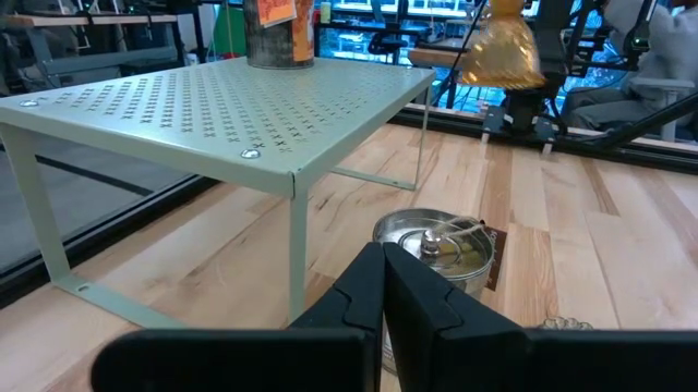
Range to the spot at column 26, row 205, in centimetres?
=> Approximately 24.6 cm.
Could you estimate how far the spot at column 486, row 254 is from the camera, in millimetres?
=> About 226 mm from the camera.
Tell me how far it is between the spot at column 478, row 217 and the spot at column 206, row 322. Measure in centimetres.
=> My estimate is 31.1 cm.
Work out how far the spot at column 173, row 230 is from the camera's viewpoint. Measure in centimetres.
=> That's 36.6 cm.
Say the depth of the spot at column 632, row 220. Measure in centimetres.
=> I'd estimate 43.2 cm.
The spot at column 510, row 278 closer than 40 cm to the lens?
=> yes
